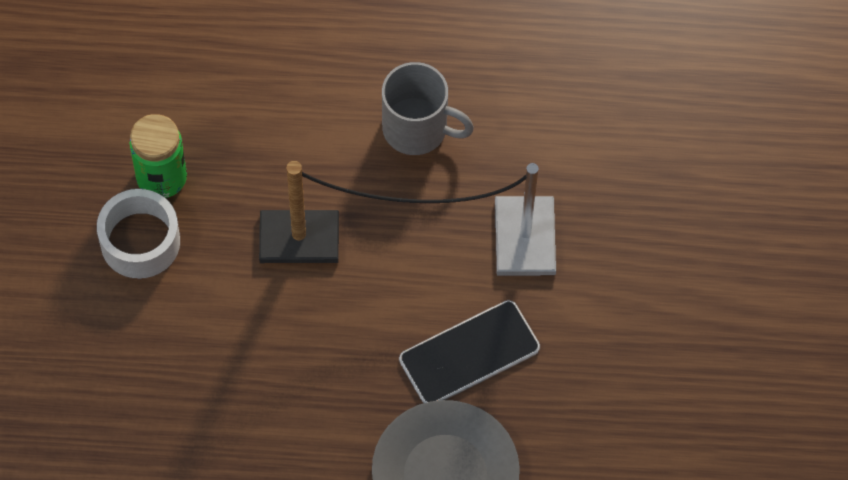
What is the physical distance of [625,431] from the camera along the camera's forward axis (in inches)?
125.46

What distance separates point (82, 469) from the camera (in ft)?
10.368

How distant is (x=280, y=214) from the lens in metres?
3.280

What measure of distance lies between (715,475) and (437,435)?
32.4 centimetres

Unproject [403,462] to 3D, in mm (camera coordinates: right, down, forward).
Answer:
(-24, 256, 3162)

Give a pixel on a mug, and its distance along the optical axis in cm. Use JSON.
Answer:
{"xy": [418, 109], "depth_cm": 335.3}

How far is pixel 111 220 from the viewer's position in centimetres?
326.7

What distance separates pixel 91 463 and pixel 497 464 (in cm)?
46.7

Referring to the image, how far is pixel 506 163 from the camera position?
10.919 ft

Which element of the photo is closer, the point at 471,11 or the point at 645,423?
the point at 645,423

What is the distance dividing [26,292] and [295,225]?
33.0 cm

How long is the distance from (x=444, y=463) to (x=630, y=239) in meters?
0.363

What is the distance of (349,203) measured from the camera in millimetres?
3304

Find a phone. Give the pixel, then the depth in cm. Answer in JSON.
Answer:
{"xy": [469, 352], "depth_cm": 321.6}

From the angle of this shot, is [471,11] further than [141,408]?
Yes

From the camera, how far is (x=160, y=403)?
3195 millimetres

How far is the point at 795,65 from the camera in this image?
11.115 ft

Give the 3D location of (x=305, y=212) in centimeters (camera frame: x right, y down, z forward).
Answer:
(-14.2, -3.3, 328.2)

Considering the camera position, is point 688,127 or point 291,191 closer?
point 291,191
